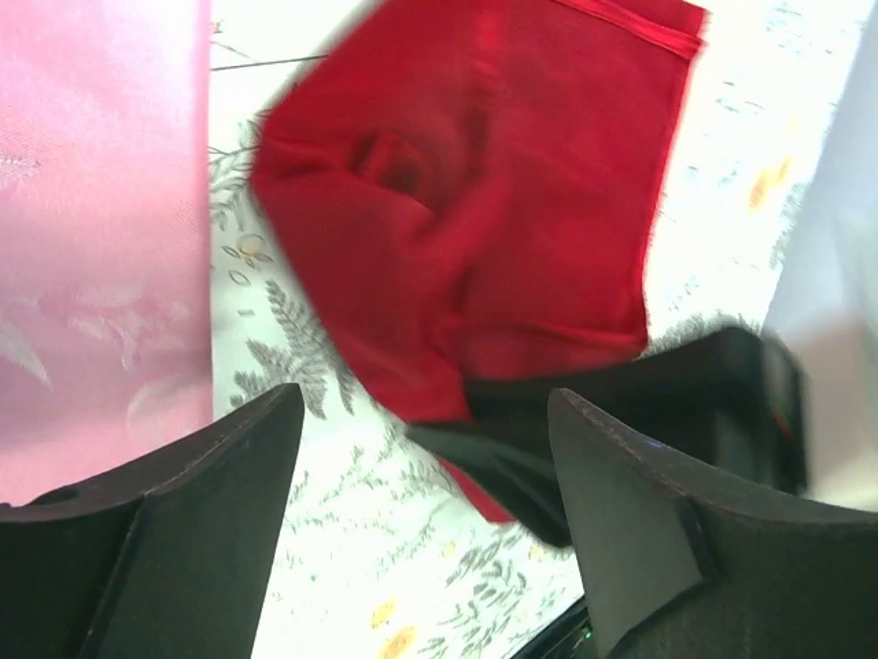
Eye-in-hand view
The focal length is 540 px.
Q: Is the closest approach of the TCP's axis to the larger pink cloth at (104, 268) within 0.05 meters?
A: no
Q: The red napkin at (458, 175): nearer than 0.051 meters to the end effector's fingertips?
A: no
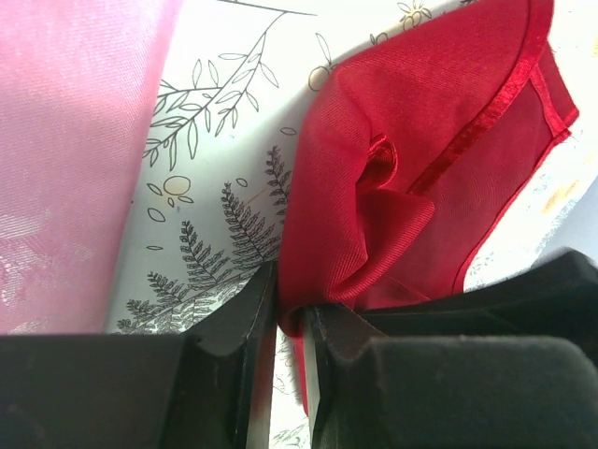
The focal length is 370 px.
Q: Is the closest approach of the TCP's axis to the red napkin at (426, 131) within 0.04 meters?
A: no
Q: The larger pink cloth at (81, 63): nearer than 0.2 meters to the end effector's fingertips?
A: yes
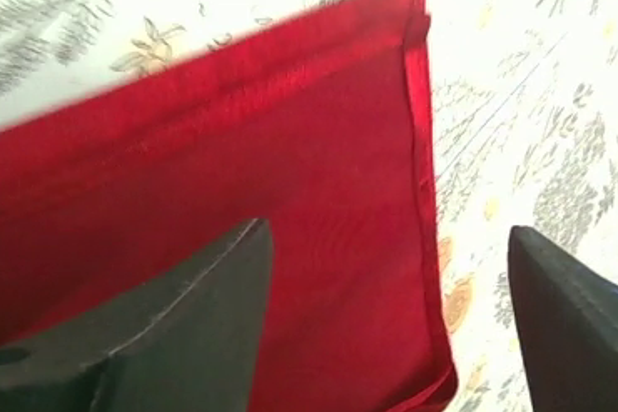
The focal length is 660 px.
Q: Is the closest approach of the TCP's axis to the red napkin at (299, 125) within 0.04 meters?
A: yes
